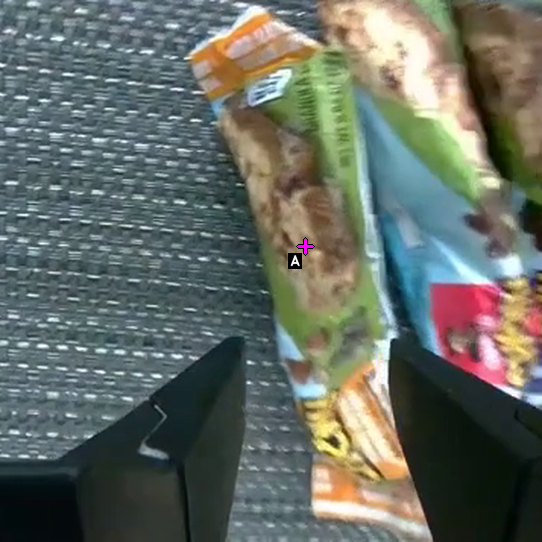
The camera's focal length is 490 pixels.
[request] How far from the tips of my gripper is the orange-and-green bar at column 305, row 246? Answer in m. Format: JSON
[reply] {"value_m": 0.025}
